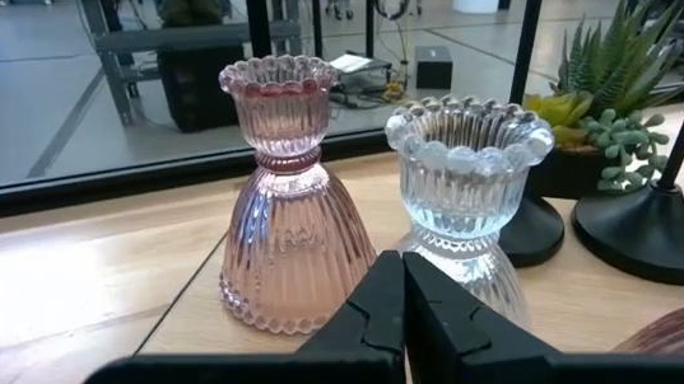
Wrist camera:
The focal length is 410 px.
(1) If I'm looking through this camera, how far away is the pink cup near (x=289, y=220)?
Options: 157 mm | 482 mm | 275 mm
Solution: 157 mm
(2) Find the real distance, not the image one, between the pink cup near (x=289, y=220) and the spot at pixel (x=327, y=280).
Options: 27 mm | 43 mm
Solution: 27 mm
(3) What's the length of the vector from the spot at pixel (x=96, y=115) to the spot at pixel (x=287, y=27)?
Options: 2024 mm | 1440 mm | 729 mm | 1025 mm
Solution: 1440 mm
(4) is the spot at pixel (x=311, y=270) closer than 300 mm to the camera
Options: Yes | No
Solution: Yes
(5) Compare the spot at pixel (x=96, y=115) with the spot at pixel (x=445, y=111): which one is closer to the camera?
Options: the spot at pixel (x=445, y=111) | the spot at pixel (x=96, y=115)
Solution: the spot at pixel (x=445, y=111)
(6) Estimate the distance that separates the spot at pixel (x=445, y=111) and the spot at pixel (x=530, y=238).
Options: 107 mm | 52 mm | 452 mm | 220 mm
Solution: 107 mm
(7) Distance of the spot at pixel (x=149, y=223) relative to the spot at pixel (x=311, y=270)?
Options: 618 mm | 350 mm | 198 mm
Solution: 198 mm
